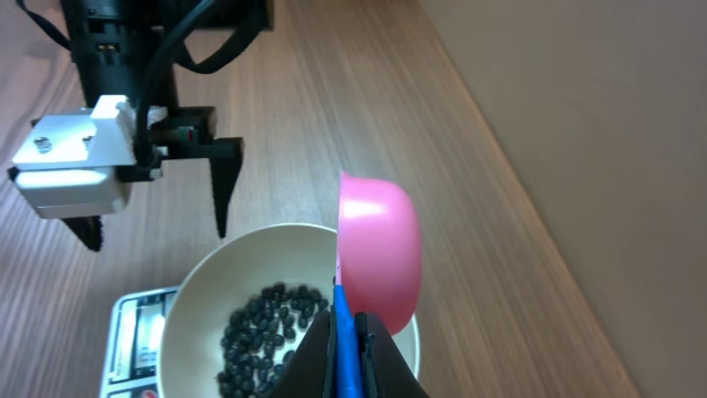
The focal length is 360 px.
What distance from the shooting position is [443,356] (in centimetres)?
33.8

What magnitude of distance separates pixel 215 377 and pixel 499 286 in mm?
292

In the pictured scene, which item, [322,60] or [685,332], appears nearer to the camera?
[685,332]

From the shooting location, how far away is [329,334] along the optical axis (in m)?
0.082

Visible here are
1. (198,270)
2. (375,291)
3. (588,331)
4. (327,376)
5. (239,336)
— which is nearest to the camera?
(327,376)

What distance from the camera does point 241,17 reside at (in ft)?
0.718

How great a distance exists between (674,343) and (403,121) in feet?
1.241

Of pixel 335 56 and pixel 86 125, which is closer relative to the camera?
pixel 86 125

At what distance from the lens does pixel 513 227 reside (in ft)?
1.431

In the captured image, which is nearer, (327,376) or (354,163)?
(327,376)

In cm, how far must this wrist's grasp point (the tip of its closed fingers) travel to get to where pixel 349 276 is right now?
3.0

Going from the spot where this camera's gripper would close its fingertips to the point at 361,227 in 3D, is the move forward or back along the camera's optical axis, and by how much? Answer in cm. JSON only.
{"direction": "forward", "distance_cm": 3.4}

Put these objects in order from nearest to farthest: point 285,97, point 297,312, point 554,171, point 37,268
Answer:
point 297,312 < point 37,268 < point 554,171 < point 285,97

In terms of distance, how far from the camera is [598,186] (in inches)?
14.79

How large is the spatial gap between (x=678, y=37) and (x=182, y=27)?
38.1cm

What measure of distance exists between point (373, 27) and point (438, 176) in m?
0.349

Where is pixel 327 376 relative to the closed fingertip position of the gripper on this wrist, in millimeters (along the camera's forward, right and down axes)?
(-30, -4, -3)

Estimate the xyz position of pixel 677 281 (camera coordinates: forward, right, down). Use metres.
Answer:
(0.309, 0.286, 0.072)

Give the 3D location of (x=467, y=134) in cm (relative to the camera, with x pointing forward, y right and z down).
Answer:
(52.2, 17.2, -9.3)

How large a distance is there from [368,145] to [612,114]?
27.0 cm

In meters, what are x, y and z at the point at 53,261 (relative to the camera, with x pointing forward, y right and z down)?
(0.340, -0.284, 0.060)

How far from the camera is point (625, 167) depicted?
0.346 meters

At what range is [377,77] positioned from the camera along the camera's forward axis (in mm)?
567

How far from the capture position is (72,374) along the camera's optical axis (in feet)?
0.953

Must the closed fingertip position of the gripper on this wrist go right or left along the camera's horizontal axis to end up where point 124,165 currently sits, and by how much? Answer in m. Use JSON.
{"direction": "left", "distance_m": 0.114}

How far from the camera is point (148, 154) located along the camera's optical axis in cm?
19.2

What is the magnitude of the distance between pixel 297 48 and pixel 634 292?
55.1 cm
